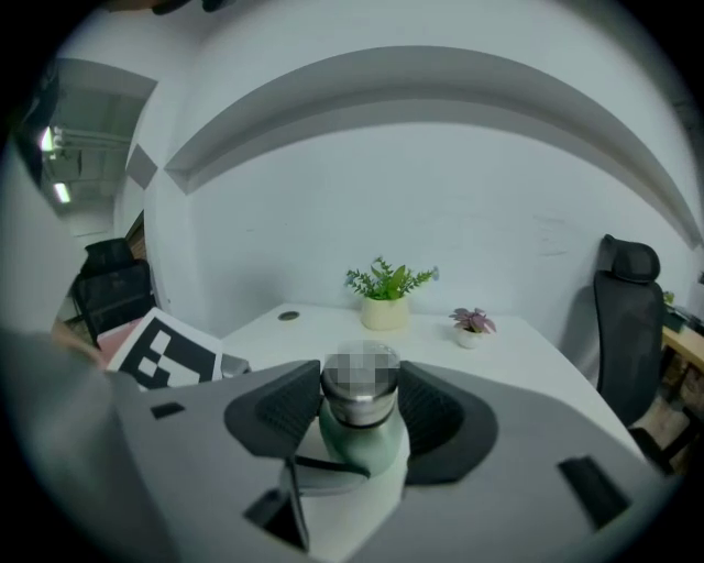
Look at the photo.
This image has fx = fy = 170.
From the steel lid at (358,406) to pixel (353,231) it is 44.8 cm.
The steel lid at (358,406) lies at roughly 9.6 cm from the camera.
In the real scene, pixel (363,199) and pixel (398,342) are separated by 39.2 cm, point to point.
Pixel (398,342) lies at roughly 35.3 cm from the camera.
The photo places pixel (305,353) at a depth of 32.1 cm.
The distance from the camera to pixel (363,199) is 45.4 cm.
